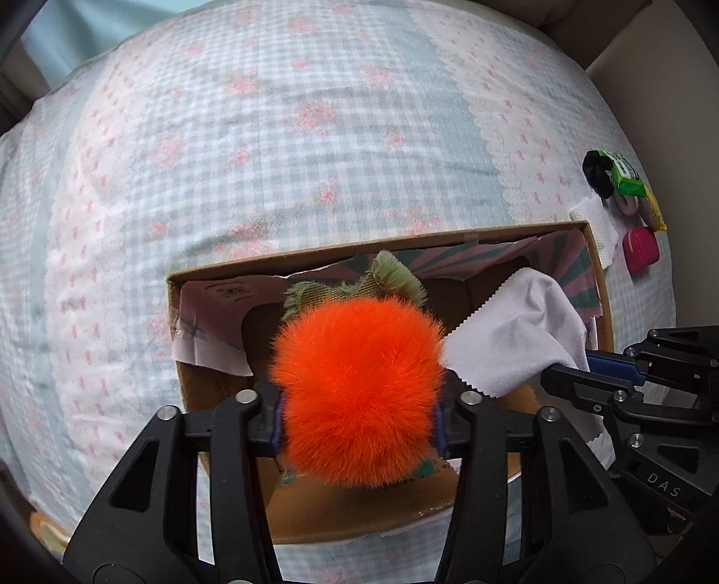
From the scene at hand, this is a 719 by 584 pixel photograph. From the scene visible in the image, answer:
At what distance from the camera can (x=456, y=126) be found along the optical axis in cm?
28.6

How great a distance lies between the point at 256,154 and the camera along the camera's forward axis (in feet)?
0.81

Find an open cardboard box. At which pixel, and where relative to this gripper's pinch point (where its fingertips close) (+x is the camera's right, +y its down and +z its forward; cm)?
(314, 265), offset (-2.5, -4.0, 1.9)

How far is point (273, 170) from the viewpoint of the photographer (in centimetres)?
24.6

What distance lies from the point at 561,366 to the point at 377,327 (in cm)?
10.8

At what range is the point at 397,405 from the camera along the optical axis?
0.237 feet

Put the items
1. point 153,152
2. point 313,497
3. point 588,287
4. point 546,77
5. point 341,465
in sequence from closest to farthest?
1. point 341,465
2. point 313,497
3. point 588,287
4. point 153,152
5. point 546,77

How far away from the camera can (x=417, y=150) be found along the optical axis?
273 millimetres

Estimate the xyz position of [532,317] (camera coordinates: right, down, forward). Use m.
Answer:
(0.102, 0.025, 0.141)

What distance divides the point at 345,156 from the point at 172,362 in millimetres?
260

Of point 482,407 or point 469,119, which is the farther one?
point 469,119

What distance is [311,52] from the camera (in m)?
0.28

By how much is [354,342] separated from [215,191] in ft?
0.76

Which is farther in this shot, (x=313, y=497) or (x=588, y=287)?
(x=588, y=287)

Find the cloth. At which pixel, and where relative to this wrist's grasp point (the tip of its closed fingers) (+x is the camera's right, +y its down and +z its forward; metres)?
[516,332], offset (0.089, -0.002, 0.007)

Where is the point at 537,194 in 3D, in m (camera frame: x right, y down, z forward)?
(0.226, -0.103, 0.291)

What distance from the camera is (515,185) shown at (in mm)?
287

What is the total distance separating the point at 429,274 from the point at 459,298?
0.05 m

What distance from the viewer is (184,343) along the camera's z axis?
0.12 metres

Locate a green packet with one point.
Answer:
[624,173]
